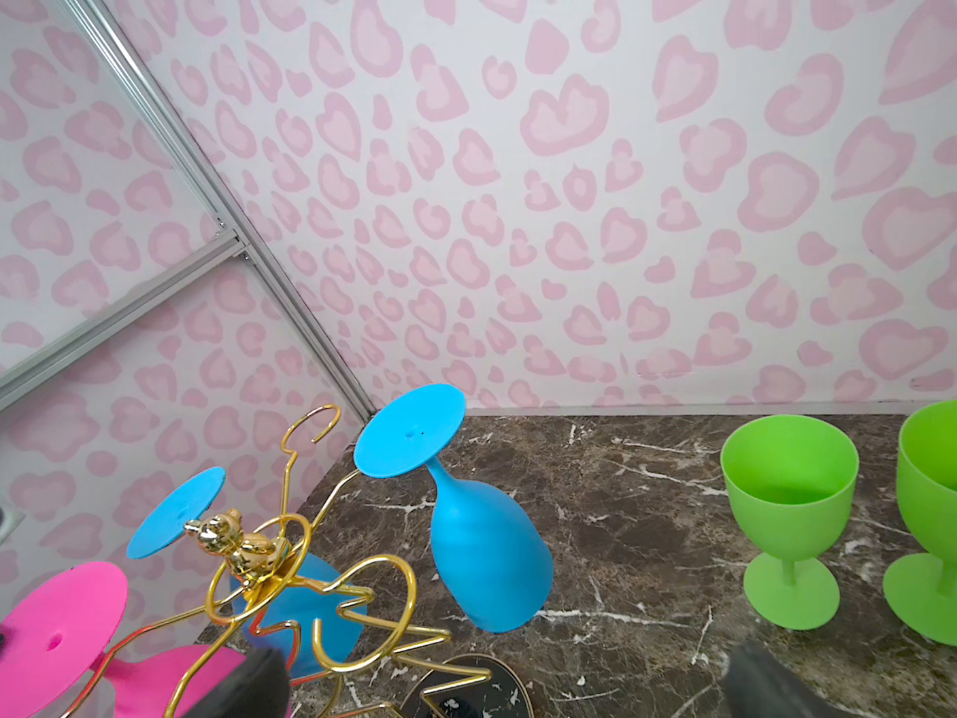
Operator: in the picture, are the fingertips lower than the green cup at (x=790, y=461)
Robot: Yes.
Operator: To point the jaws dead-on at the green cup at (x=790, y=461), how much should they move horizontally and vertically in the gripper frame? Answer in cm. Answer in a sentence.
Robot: Aligning the claw with the green cup at (x=790, y=461) in the gripper frame takes 23.3 cm right and 11.0 cm down.
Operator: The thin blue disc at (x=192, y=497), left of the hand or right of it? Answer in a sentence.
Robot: The side of the gripper that the thin blue disc at (x=192, y=497) is on is the left.
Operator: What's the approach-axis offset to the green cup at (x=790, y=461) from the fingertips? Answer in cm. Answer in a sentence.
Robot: Moving straight along its axis, the tool tip reaches the level of the green cup at (x=790, y=461) after 24.4 cm.
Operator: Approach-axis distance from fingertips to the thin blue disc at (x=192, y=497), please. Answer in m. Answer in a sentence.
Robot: Ignoring sideways offset, the thin blue disc at (x=192, y=497) is ahead of the fingertips along the gripper's axis by 0.208 m.
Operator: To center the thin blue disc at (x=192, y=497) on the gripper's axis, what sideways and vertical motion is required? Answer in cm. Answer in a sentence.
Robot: The alignment correction needed for the thin blue disc at (x=192, y=497) in the tool frame is 22.1 cm left and 11.3 cm down.
